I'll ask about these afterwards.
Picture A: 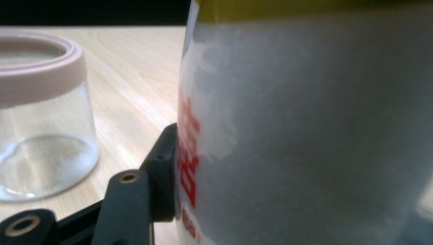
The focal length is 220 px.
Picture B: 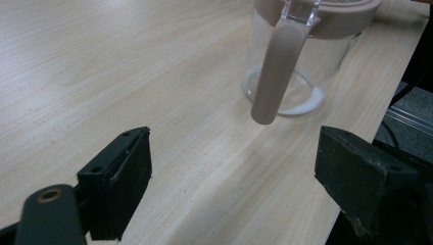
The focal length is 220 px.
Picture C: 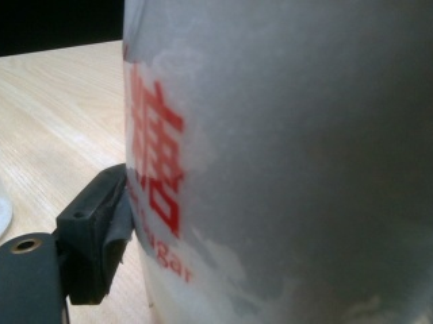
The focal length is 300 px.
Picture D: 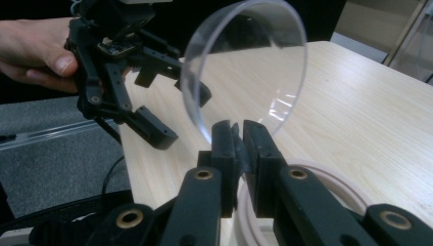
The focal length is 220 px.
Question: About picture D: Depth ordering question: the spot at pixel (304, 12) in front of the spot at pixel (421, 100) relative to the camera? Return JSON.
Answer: {"value": false}

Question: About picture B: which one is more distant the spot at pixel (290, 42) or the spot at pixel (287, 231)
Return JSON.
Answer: {"value": "spot at pixel (287, 231)"}

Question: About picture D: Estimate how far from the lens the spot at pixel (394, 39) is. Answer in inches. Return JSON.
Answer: {"value_in": 59.2}

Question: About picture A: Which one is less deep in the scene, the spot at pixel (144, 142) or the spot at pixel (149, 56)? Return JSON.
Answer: {"value": "spot at pixel (144, 142)"}

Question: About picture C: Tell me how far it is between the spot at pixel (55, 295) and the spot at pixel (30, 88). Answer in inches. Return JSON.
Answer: {"value_in": 15.7}

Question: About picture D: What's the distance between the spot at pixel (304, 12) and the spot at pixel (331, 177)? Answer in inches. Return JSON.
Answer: {"value_in": 48.2}

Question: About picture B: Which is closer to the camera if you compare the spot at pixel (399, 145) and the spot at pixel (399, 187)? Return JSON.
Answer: {"value": "spot at pixel (399, 187)"}

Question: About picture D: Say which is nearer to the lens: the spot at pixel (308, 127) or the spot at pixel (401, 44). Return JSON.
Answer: {"value": "spot at pixel (308, 127)"}

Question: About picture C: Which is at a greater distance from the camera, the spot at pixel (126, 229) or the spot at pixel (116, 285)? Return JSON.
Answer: {"value": "spot at pixel (116, 285)"}

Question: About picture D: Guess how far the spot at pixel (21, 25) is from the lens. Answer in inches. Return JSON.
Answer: {"value_in": 8.0}

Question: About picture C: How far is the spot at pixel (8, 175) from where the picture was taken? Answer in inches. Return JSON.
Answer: {"value_in": 8.5}

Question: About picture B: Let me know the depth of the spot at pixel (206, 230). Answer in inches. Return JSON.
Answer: {"value_in": 5.3}

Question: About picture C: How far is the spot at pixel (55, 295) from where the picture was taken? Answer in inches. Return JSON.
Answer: {"value_in": 2.0}

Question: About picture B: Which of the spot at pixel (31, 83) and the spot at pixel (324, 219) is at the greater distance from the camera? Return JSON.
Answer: {"value": "spot at pixel (31, 83)"}

